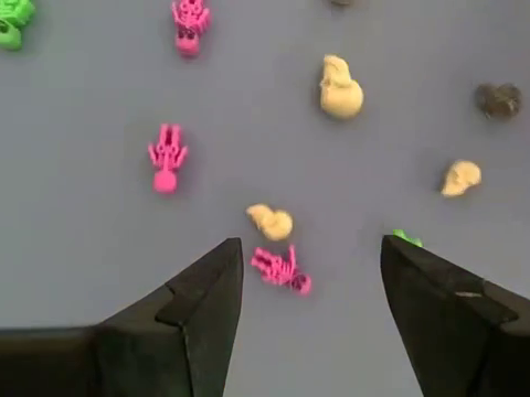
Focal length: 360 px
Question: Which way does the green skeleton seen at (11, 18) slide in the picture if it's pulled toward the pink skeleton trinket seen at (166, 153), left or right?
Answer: Right

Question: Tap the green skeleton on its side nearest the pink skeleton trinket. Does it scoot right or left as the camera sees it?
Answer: Left

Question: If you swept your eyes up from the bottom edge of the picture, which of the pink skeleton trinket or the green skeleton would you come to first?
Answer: The pink skeleton trinket

